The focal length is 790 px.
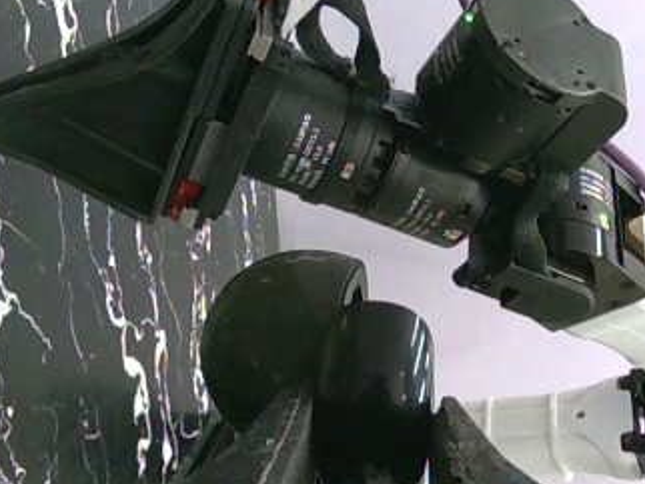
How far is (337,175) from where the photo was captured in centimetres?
32.5

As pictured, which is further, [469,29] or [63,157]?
[63,157]

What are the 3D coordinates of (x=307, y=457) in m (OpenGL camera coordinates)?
(-0.002, -0.033, -0.119)

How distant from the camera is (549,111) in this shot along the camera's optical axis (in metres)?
0.288

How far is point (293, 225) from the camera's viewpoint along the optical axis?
88.3 centimetres

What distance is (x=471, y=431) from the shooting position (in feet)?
0.394

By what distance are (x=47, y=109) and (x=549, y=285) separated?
21.7 cm

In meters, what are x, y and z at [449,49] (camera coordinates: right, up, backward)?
(0.048, 0.072, -0.300)

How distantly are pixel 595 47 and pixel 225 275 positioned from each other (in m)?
0.427

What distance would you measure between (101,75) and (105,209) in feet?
0.537

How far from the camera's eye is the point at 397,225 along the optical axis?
0.343m

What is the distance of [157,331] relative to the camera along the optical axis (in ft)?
1.715

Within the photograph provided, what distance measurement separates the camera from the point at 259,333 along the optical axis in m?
0.147

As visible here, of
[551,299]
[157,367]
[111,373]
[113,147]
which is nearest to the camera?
[113,147]

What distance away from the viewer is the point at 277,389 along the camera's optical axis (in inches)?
5.71

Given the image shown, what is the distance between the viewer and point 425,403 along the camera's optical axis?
13.2cm

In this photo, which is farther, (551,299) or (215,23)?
(551,299)

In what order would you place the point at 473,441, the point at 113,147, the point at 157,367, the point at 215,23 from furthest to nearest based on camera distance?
the point at 157,367 → the point at 113,147 → the point at 215,23 → the point at 473,441

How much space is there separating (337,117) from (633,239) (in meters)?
0.161

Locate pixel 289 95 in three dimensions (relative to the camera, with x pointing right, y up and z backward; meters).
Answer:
(-0.012, 0.056, -0.310)

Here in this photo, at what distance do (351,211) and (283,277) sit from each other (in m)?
0.196

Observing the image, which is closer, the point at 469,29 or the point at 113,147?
the point at 469,29

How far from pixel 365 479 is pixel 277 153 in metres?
0.204
